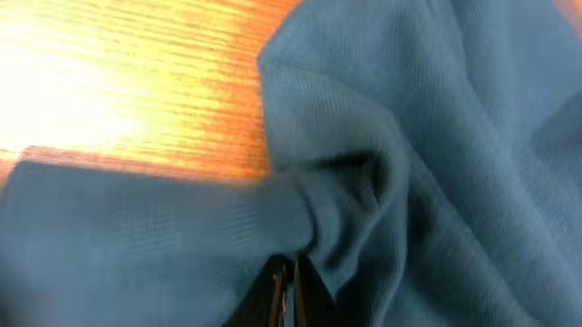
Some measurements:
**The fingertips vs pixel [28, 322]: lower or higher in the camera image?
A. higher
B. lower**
A

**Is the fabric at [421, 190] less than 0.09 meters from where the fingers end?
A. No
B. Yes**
B

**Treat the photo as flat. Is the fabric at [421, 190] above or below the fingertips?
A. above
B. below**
A

